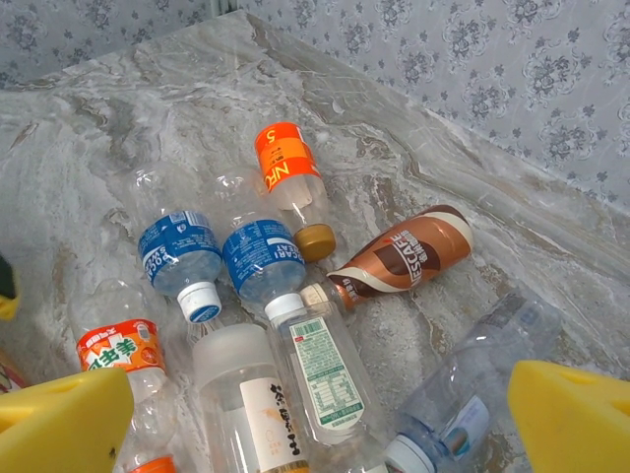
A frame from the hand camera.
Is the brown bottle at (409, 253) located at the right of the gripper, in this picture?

yes

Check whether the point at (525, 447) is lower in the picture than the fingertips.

yes

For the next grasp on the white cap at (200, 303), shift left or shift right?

left

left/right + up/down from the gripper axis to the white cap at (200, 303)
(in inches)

3.6 inches to the left; 4.0 inches down

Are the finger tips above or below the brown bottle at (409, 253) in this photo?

below

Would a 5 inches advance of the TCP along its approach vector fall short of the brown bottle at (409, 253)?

yes

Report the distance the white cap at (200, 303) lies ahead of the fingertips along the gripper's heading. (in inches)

~7.1 inches

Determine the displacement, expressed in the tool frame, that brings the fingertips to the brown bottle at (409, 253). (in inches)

3.2 inches to the right; 3.3 inches down; 8.8 inches forward

